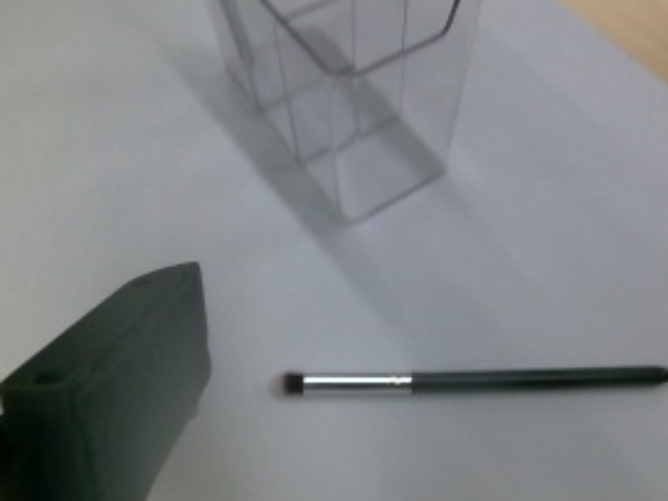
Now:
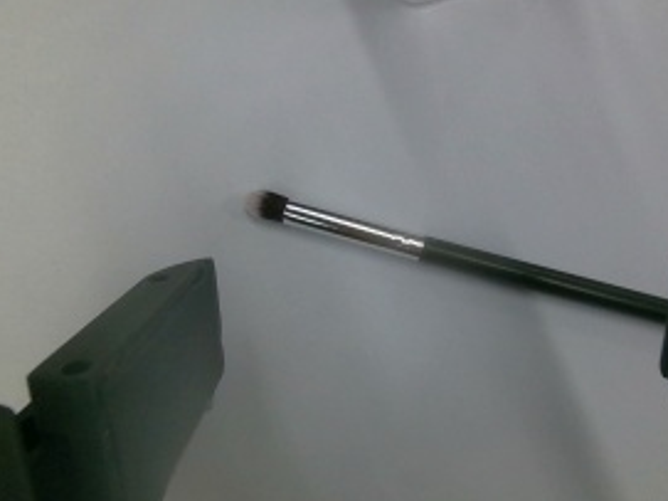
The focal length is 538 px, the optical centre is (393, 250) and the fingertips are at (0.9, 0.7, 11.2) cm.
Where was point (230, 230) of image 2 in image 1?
[262, 411]
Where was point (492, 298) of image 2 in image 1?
[478, 406]
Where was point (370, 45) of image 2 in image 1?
[333, 254]
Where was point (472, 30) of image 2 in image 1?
[399, 229]
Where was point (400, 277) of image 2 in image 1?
[399, 411]
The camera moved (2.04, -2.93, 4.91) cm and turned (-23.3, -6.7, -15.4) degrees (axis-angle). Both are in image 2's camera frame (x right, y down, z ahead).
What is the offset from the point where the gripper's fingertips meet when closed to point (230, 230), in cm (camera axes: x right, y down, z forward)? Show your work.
Match in image 1: (262, 411)
Lens distortion: small
With the camera's turn undone = (262, 411) rotated by (23.3, 6.7, 15.4) degrees = (322, 158)
Disparity in x = 322 - 230 = 92 px
Pixels from centre = 322 - 393 = -71 px
Depth = (focal length * move right - pixels from centre * move ahead) / disparity = (538 * 2.04 - (-71) * 4.91) / 92 = (1097.52 - (-348.61)) / 92 = 1446.13 / 92 = 15.7 cm
Right of the camera = (x - centre x) * depth / focal length = (230 - 393) * 15.7 / 538 = -4.8 cm
Down from the camera = (y - centre y) * depth / focal length = (230 - 250) * 15.7 / 538 = -0.6 cm
Offset = (right, down, depth) - fingertips = (-4.8, -0.6, 15.7) - (0.9, 0.7, 11.2) = (-5.7, -1.3, 4.5) cm
Between the fingers? no
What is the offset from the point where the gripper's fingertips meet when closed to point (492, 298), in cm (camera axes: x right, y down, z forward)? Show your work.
Match in image 1: (478, 406)
Lens distortion: small
With the camera's turn undone = (478, 406) rotated by (23.3, 6.7, 15.4) degrees = (524, 211)
Disparity in y = 211 - 298 = -87 px
Pixels from centre = 211 - 250 = -39 px
Depth = (focal length * move down - pixels from centre * move ahead) / disparity = (538 * (-2.93) - (-39) * 4.91) / (-87) = (-1576.34 - (-191.49)) / (-87) = -1384.85 / (-87) = 15.9 cm
Right of the camera = (x - centre x) * depth / focal length = (492 - 393) * 15.9 / 538 = 2.9 cm
Down from the camera = (y - centre y) * depth / focal length = (298 - 250) * 15.9 / 538 = 1.4 cm
Offset = (right, down, depth) - fingertips = (2.9, 1.4, 15.9) - (0.9, 0.7, 11.2) = (2.0, 0.7, 4.7) cm
Between the fingers? no
